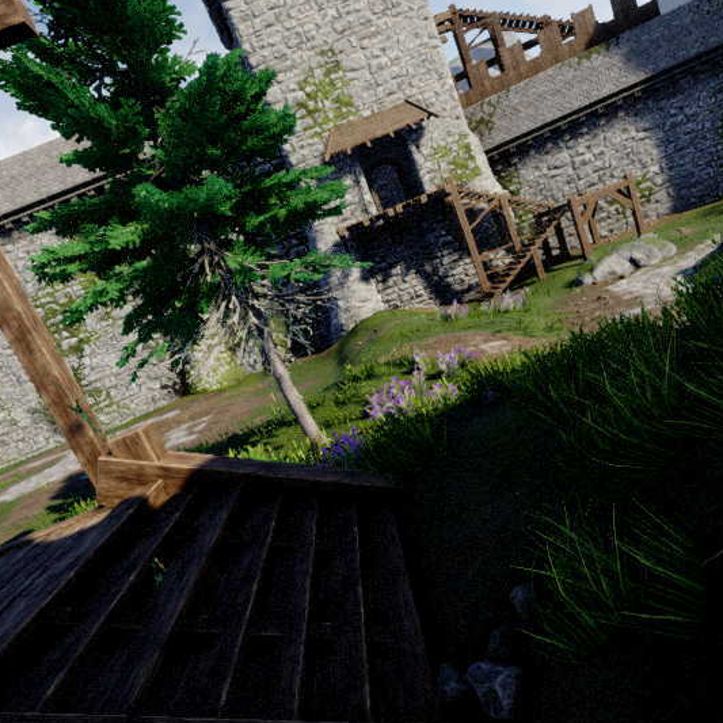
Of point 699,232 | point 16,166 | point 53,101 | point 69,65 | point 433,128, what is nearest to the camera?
point 53,101

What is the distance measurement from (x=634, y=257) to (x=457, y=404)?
14.4m

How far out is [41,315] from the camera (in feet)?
89.0

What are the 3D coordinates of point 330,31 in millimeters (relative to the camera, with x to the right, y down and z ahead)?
(-1524, -16719, 22633)

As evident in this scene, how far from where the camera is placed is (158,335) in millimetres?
27618

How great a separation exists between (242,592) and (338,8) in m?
27.4

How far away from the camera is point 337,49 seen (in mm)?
22768

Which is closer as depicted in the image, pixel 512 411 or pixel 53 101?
pixel 512 411

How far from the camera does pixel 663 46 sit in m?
22.9

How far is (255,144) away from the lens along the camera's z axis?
798 centimetres

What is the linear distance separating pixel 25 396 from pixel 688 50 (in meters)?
42.8

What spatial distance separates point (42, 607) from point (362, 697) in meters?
2.03

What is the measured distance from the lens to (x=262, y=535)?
3.82m

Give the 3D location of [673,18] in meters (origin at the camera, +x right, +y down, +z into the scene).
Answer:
(16.38, -17.95, 22.49)

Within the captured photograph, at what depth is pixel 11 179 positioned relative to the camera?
2541 cm

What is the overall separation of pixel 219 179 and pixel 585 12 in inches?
1113

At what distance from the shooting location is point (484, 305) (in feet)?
58.9

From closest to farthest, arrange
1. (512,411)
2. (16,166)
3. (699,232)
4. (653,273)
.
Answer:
1. (512,411)
2. (653,273)
3. (699,232)
4. (16,166)

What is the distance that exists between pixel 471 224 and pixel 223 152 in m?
19.4

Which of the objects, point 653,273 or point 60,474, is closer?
point 653,273

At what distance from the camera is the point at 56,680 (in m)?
2.25

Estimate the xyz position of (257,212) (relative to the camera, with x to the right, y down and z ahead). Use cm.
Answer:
(-192, -276, 823)

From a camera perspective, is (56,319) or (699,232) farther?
(56,319)
